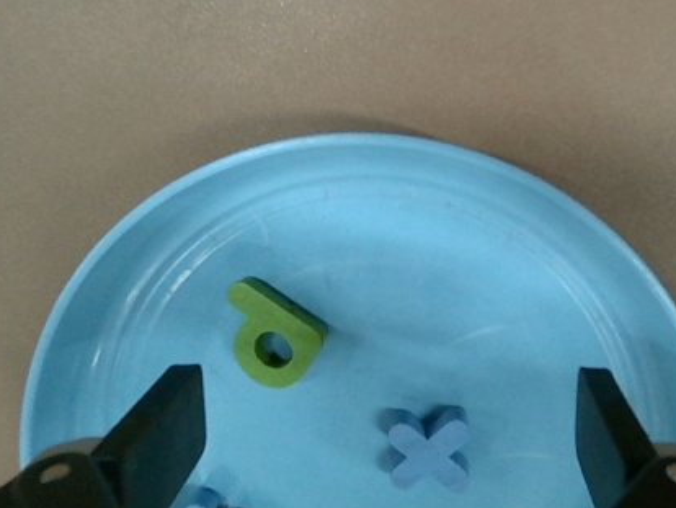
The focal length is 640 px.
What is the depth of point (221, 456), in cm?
20.3
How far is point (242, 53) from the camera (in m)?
0.190
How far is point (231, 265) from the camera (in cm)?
19.2
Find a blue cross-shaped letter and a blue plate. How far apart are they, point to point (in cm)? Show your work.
Blue cross-shaped letter: at (430, 451), depth ≈ 19.3 cm
Blue plate: at (466, 286), depth ≈ 19.2 cm
Difference across the image ≈ 5.2 cm
Depth difference = 19.3 - 19.2 = 0.1 cm
Distance = sqrt(difference across the image^2 + depth difference^2) = sqrt(5.2^2 + 0.1^2) = 5.2 cm
